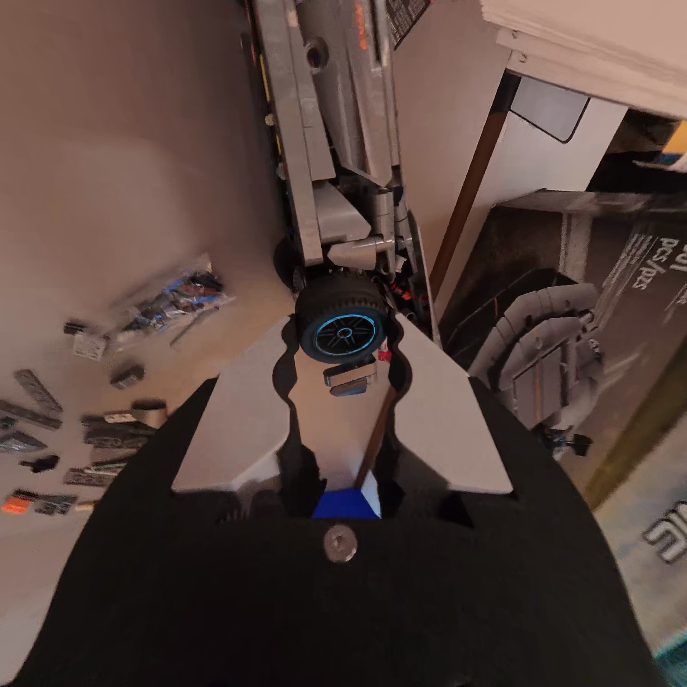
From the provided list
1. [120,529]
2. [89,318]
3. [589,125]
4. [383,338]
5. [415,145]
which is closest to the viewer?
[120,529]

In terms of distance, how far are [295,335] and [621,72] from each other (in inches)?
6.52

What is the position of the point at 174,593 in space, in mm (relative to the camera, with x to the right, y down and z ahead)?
(-25, 38, 43)

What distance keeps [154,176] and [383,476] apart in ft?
1.337

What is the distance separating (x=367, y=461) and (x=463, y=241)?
0.315 metres

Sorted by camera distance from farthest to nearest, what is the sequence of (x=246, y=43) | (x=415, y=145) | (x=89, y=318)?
(x=415, y=145), (x=89, y=318), (x=246, y=43)

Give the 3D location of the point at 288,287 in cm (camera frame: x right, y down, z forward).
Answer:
(-4.6, -4.7, 24.2)

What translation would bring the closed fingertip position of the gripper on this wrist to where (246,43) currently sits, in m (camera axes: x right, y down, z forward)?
(-0.055, -0.155, 0.010)

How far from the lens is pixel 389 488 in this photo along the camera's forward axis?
15.28 inches

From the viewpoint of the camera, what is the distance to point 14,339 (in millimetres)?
190

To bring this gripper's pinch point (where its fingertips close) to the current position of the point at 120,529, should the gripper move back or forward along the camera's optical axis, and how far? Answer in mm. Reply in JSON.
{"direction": "back", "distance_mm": 98}

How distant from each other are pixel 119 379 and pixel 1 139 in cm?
15.1

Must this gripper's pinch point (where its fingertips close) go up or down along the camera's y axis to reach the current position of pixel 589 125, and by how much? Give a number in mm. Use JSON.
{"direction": "up", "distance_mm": 206}

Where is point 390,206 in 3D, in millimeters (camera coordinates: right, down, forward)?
(20, -59, 123)

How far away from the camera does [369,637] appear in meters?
0.040

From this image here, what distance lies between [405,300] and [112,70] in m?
0.202

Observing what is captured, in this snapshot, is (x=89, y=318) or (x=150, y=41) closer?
(x=150, y=41)

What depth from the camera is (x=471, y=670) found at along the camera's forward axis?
0.037 m

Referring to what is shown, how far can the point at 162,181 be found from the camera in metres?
0.183

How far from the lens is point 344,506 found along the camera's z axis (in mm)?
400

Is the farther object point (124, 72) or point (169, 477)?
point (124, 72)

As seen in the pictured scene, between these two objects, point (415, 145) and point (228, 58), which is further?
point (415, 145)

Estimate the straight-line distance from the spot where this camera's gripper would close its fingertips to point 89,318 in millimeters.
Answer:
185

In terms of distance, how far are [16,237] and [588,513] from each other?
0.281m

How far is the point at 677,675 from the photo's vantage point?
400.0 cm

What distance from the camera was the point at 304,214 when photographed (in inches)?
4.39

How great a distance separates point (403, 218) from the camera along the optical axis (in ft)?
0.490
